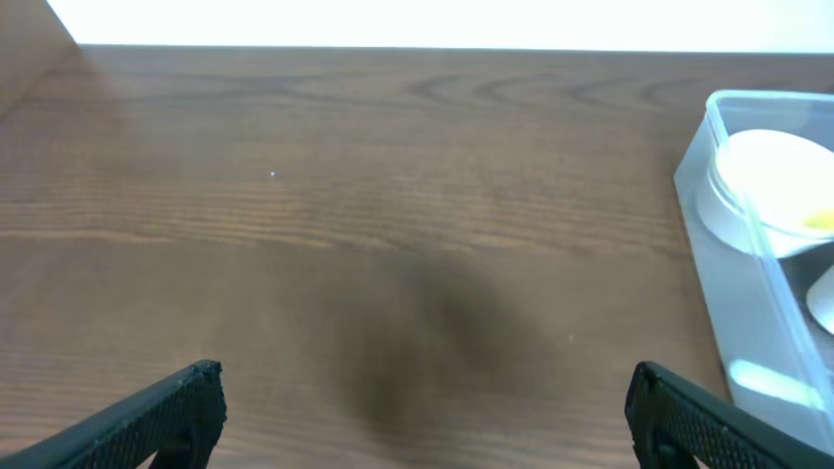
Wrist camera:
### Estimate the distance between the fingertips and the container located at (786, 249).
Approximately 39.7 cm.

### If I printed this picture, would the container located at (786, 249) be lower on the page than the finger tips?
No.

